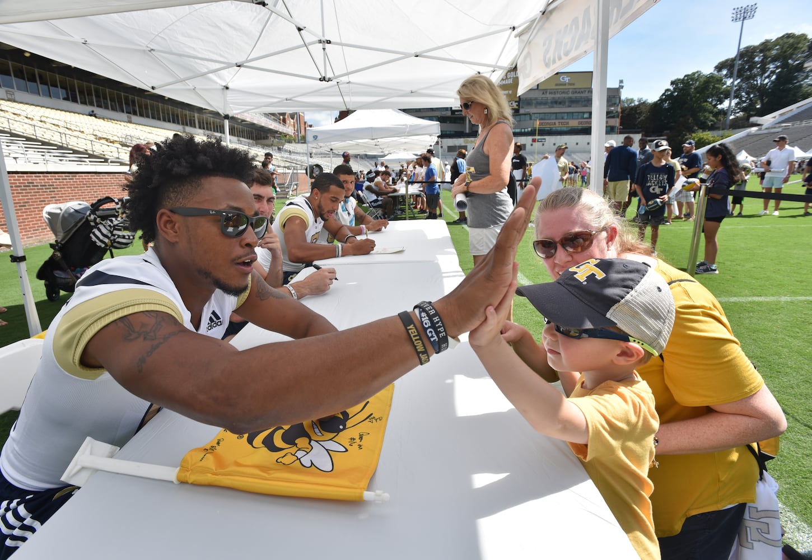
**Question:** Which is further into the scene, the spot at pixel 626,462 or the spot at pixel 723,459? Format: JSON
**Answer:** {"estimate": "spot at pixel 723,459"}

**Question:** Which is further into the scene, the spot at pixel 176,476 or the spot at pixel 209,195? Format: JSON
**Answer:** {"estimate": "spot at pixel 209,195"}

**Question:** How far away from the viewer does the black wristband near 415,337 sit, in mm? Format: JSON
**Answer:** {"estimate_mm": 661}

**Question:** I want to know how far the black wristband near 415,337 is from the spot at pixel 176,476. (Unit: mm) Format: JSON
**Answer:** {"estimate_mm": 421}

